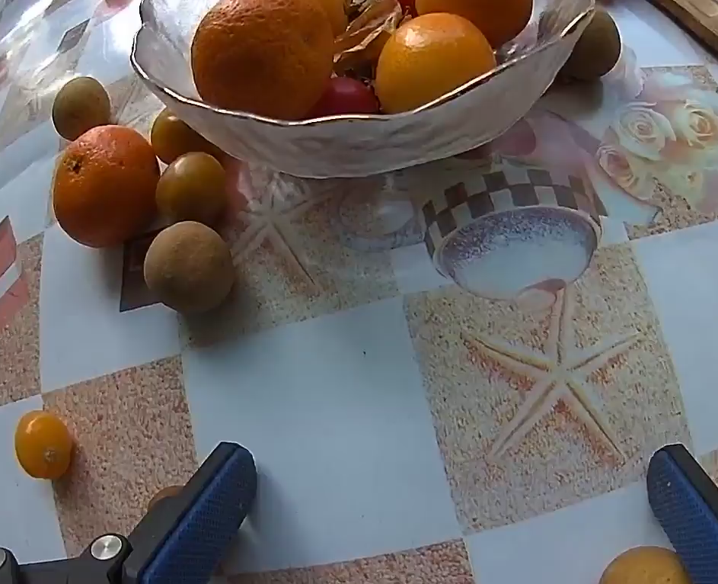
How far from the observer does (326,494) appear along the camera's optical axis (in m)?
0.11

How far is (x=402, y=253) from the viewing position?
0.13 m

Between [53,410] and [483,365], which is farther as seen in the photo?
[53,410]

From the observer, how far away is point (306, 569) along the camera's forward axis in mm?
109

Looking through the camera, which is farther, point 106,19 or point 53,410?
point 106,19

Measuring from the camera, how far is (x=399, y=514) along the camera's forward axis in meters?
0.11

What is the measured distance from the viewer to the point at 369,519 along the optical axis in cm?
11.0

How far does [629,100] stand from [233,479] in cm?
16.2

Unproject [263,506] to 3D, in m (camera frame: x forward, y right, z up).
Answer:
(0.115, -0.028, -0.056)

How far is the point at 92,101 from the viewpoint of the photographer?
0.15 m

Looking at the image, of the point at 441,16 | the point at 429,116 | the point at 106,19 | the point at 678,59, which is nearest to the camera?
the point at 429,116

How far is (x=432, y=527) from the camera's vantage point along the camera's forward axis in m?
0.11

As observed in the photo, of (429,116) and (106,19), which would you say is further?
(106,19)

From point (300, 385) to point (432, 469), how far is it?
0.04 meters

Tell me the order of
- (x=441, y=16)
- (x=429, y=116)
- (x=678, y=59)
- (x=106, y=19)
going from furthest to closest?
1. (x=106, y=19)
2. (x=678, y=59)
3. (x=441, y=16)
4. (x=429, y=116)

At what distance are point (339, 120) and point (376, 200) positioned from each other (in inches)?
1.95

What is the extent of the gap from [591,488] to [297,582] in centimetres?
8.2

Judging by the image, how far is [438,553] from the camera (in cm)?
10.4

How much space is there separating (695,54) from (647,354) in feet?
0.40

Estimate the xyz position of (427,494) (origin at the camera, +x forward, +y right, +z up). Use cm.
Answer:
(10.9, 1.6, -5.0)

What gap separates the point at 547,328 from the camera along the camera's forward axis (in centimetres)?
11.4

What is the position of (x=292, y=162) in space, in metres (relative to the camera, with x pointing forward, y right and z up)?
(0.104, -0.016, 0.029)

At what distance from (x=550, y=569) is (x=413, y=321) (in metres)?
0.07
